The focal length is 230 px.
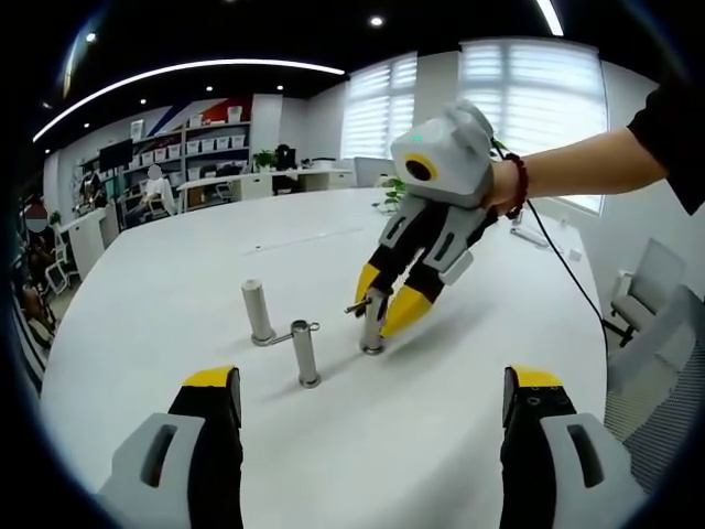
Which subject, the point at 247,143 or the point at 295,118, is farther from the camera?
the point at 295,118

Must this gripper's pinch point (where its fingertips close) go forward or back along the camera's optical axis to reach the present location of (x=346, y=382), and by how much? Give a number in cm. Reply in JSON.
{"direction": "forward", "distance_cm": 6.4}

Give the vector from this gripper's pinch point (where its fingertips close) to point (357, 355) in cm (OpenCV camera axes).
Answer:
(-1.2, 2.5, 9.4)

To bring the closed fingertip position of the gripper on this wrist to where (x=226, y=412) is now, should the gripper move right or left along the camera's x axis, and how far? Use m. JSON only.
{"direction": "left", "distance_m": 0.055}

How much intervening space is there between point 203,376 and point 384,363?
6.29 inches

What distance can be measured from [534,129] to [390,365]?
256.4 cm

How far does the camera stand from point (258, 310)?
19.2 cm

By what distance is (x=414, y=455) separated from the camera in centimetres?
12.0

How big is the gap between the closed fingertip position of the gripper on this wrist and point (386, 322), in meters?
0.072

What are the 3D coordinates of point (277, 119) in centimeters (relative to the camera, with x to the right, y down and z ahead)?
(-210.0, -347.5, 437.1)

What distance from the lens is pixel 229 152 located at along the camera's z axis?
390.7 centimetres

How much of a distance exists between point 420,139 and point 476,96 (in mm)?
2812

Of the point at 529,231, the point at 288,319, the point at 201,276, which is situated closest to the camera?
the point at 288,319

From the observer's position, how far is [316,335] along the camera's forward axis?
9.06 inches

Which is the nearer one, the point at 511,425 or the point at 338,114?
the point at 511,425

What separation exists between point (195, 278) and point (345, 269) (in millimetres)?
252

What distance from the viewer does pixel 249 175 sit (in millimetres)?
2472

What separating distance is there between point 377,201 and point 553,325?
2.636 ft

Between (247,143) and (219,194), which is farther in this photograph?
(247,143)

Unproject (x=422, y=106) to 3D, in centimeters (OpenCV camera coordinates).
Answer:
(73.6, -211.8, 246.3)

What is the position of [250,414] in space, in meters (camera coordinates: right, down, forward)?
(-0.089, 0.114, 0.137)

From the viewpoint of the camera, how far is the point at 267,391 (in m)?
0.160

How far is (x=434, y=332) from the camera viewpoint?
0.245 meters

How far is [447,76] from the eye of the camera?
202.8 cm

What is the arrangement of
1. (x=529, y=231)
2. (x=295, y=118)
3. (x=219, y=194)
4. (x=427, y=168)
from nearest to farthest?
(x=427, y=168), (x=529, y=231), (x=219, y=194), (x=295, y=118)

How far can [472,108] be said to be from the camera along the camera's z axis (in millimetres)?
126

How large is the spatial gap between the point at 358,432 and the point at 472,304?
0.759ft
